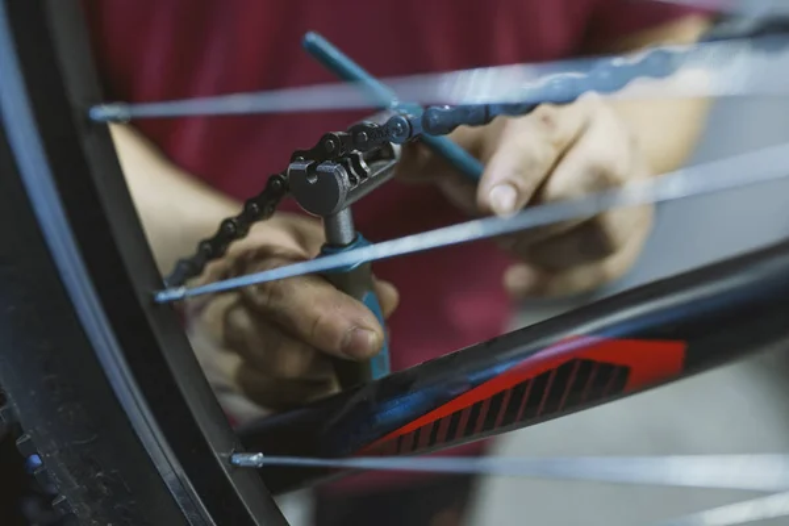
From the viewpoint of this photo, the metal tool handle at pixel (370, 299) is 44cm away.
